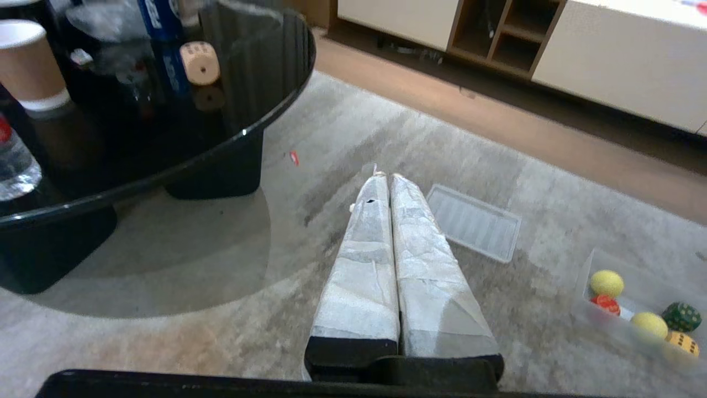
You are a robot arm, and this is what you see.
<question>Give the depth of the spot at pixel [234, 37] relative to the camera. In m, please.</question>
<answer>0.740 m</answer>
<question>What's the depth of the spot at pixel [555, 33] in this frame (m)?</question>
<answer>1.325 m</answer>
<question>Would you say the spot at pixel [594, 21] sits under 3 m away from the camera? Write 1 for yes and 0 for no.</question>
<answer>1</answer>
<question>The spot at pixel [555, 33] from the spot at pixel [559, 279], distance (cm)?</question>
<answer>95.3 cm</answer>
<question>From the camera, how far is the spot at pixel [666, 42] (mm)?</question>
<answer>1178 mm</answer>
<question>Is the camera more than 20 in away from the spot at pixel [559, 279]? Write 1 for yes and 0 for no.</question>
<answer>1</answer>
